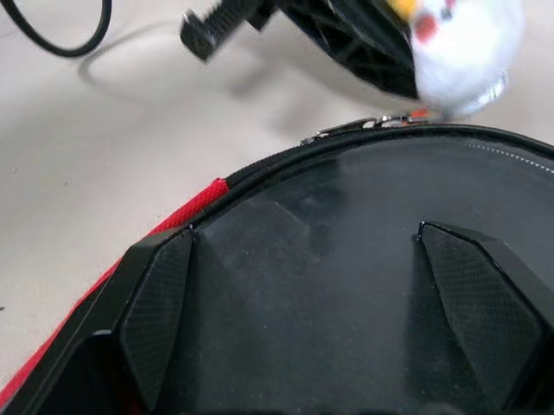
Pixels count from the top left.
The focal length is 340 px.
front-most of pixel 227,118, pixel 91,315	Pixel 91,315
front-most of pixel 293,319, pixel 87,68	Pixel 293,319
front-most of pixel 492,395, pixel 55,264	Pixel 492,395
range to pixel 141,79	170 mm
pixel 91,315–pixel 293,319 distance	51 mm
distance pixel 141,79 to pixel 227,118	55 mm
